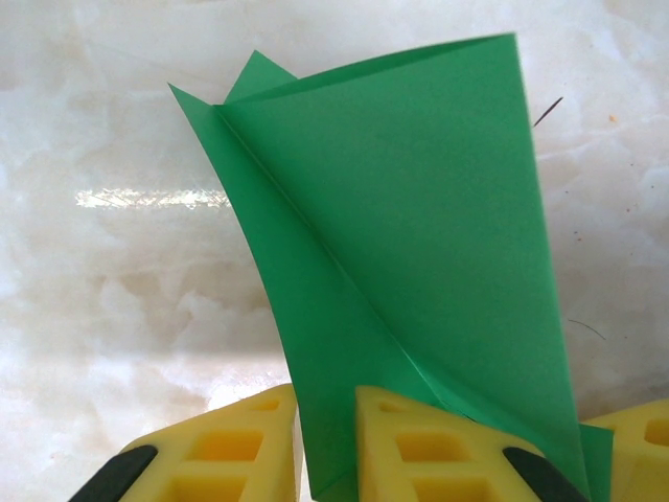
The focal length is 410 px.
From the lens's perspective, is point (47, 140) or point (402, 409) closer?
point (402, 409)

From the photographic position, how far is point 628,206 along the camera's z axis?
0.11m

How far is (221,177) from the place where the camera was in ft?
0.32

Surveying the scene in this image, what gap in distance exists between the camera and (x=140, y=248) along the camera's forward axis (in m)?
0.11

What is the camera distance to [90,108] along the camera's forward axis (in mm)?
103

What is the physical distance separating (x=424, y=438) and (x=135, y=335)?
3.31 inches

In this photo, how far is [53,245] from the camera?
4.29 inches

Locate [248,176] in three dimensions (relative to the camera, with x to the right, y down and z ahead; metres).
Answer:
(-0.019, -0.018, 0.096)

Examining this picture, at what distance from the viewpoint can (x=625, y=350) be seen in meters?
0.12

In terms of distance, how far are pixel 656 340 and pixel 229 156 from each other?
0.13 metres

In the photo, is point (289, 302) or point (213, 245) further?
point (213, 245)

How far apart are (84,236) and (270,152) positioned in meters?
0.06

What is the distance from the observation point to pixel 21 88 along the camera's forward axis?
0.10 metres

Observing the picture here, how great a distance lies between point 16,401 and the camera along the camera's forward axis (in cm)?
11.7

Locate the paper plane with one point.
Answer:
(418,231)

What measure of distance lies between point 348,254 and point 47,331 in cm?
8.9

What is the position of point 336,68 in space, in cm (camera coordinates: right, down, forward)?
(0.2, -4.6, 10.2)

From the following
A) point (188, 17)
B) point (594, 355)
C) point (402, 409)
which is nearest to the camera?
point (402, 409)
